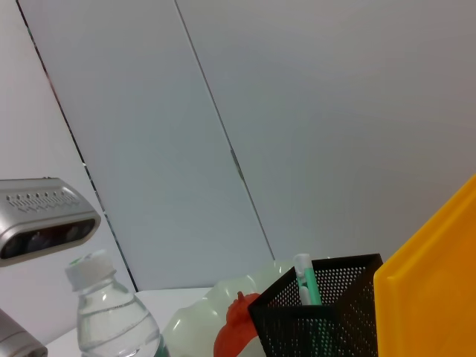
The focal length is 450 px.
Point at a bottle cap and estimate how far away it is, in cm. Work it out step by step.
Location: (91, 268)
Edges: (83, 256), (95, 283)
Size in the image = sqrt((95 - 83)**2 + (283 - 256)**2) = 30 px
Actual size ~ 2.1 cm
Depth = focal length * actual size / size in the image = 450 * 2.1 / 30 = 31.5 cm
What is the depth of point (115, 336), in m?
0.33
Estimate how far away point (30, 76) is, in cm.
90.2
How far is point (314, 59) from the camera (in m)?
0.53
